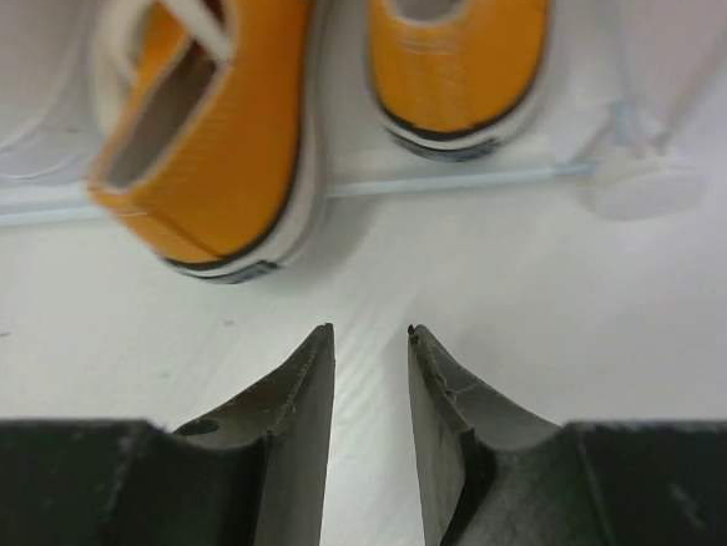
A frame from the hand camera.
So how far away from us is the spot at pixel x=34, y=125 in this picture? Tell me briefly.
Roughly 19.1 cm.
The spot at pixel x=629, y=399 or the spot at pixel x=479, y=13, which one's closer? Answer in a sentence.
It's the spot at pixel x=479, y=13.
From the viewpoint of this shot, is the spot at pixel x=464, y=281 under 8 cm away? Answer yes or no.
No.
Work out how far the spot at pixel x=535, y=84 is from the camera's viewpoint. Answer in a sentence.
That's 15.9 cm.
What is the depth value of the spot at pixel x=38, y=145? Tell me briefly.
19.8 cm.
What is the depth value of the spot at pixel x=225, y=350? Tell me briefly.
About 20.7 cm from the camera.
How far off is the spot at pixel x=225, y=350 from the spot at pixel x=535, y=84? Tell me briefly.
roughly 15.7 cm
